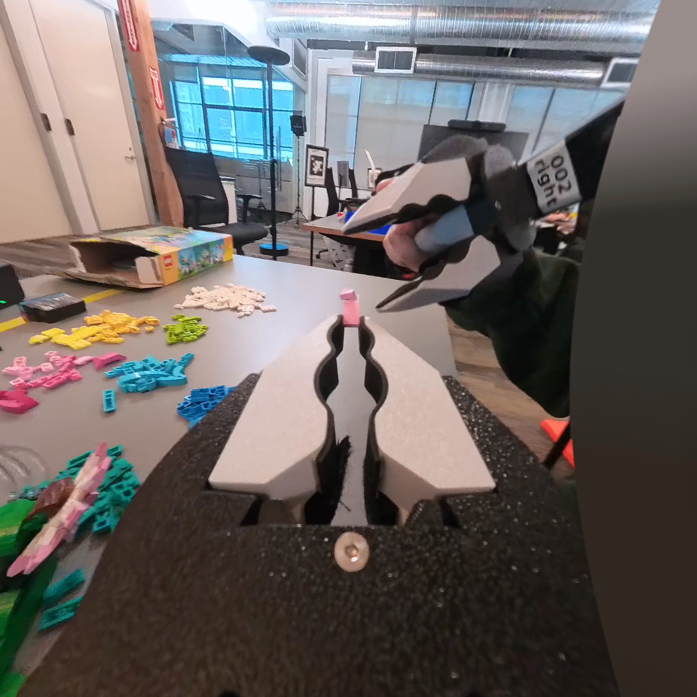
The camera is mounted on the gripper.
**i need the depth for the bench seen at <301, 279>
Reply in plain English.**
Its depth is about 0.7 meters.

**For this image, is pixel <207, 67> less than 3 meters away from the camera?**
No.

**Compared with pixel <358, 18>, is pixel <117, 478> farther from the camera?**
No.

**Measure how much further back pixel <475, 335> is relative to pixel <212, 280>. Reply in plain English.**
It's 1.6 meters deeper.

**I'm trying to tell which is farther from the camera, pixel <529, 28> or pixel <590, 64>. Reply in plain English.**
Pixel <590, 64> is the more distant one.

